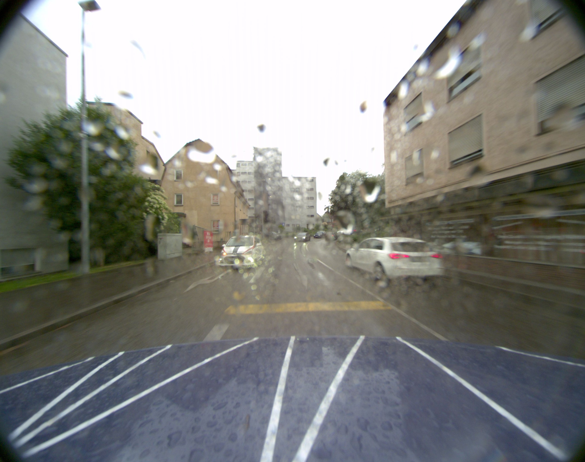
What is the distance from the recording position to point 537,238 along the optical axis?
247 inches

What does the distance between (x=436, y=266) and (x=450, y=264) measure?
337 mm

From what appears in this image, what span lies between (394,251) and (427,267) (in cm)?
98

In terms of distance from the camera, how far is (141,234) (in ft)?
40.4

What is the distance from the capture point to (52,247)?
998 centimetres

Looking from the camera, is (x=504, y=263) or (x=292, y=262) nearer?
(x=504, y=263)

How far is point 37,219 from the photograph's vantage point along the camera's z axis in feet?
30.8

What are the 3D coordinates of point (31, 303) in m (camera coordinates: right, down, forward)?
(-6.31, 1.69, 4.93)

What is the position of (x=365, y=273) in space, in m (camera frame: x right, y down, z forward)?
(2.59, 1.43, 7.39)

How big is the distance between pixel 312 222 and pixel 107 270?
5638 centimetres

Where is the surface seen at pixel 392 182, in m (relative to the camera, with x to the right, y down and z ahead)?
(5.89, -3.04, 12.24)

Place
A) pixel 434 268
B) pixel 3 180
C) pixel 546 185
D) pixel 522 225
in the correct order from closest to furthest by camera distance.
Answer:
pixel 434 268 < pixel 546 185 < pixel 522 225 < pixel 3 180

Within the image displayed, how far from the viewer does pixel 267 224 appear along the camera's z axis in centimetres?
5155

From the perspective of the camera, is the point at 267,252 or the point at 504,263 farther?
the point at 267,252

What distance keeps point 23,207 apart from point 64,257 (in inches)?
115

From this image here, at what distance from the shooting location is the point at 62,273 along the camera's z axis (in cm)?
1035

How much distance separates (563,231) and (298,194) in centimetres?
5889

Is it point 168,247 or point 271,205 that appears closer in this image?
point 168,247

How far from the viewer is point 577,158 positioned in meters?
4.69

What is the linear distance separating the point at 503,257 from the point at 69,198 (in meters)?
16.6

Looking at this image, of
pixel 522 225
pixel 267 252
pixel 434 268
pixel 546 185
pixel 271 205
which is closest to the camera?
pixel 434 268

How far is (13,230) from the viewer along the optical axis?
335 inches

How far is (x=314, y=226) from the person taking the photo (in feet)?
208
